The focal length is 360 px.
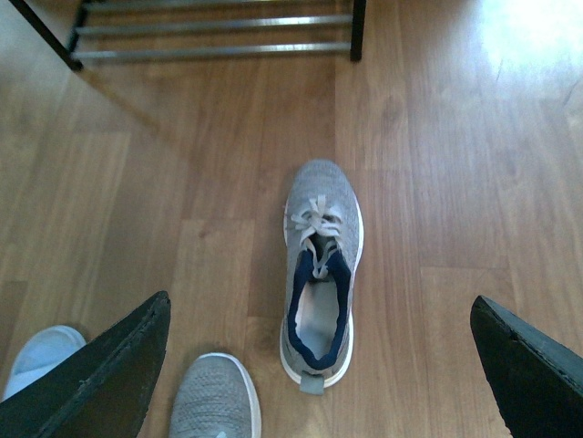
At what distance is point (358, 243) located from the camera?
460mm

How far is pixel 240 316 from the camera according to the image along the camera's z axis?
475 mm

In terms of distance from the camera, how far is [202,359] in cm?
43.4

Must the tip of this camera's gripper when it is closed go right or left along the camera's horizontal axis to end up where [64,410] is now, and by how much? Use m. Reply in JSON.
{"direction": "left", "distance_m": 0.045}

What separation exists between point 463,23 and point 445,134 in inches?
8.78

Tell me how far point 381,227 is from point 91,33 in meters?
0.629

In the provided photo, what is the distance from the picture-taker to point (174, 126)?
583mm

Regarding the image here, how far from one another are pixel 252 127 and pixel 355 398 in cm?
40.8

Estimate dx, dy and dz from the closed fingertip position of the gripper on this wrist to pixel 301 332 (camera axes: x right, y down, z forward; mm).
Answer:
(3, 97, 296)

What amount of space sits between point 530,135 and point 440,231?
0.209 metres

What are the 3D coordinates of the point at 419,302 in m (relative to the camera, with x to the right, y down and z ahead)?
(0.163, 0.101, 0.464)

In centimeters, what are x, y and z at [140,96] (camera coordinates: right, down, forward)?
(-25.5, -21.4, 60.9)

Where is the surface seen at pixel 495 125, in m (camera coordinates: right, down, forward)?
(0.303, -0.146, 0.537)

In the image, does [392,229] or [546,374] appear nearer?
[546,374]

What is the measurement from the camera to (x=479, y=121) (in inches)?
21.26

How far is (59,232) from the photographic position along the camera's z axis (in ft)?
1.783

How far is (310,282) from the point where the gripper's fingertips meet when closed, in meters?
0.317

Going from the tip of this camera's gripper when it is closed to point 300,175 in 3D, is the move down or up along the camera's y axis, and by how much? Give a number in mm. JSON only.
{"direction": "up", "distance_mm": 87}

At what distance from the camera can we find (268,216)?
0.518 meters

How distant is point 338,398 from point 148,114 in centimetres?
51.4

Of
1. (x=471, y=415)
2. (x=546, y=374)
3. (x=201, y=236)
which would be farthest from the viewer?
(x=201, y=236)

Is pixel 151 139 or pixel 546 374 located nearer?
pixel 546 374

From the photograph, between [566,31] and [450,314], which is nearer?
[450,314]

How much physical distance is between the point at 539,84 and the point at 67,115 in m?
0.769

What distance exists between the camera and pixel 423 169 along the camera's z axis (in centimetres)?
51.9

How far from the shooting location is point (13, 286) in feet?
1.701

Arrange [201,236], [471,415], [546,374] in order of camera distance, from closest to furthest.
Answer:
[546,374], [471,415], [201,236]
